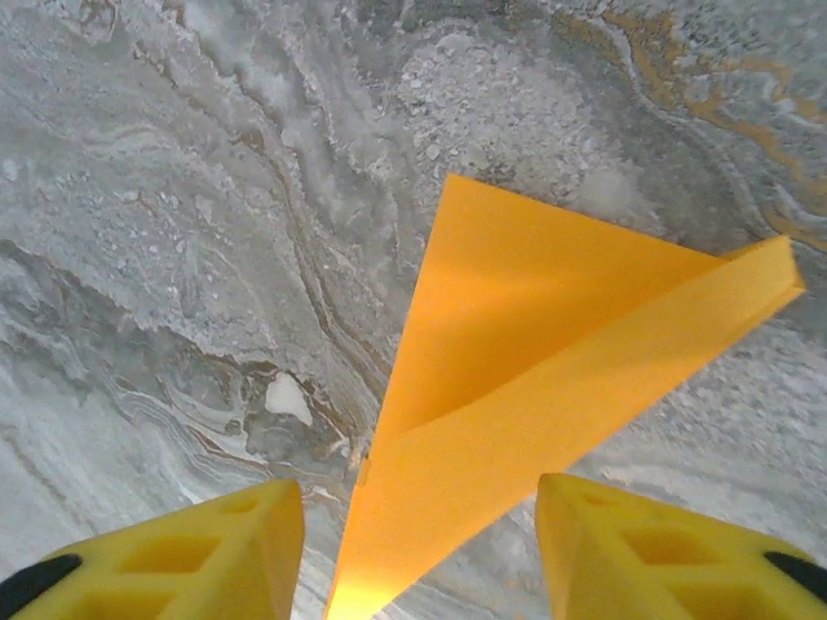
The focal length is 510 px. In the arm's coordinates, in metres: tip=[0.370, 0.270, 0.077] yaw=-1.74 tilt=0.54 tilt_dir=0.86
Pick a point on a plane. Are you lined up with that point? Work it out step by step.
Plane: pixel (542, 349)
Spot straight below the gripper: (499, 416)
Error right in the image ≈ 0.010 m
Error up in the image ≈ 0.018 m
Image right, in the arm's axes = (cos(yaw), sin(yaw)) = (cos(-1.74), sin(-1.74)) = (-0.168, -0.986)
Image up, in the arm's axes = (-sin(yaw), cos(yaw)) = (0.986, -0.168)
Move = error right × image right + error up × image up = 0.010 × (-0.168, -0.986) + 0.018 × (0.986, -0.168) = (0.016, -0.013) m
Target = tip + move = (0.370, 0.270) + (0.016, -0.013) = (0.386, 0.257) m
Length of the move = √(0.016² + (-0.013)²) = 0.021 m
Lined up (within 0.02 m)? 0.021 ≥ 0.02, so no
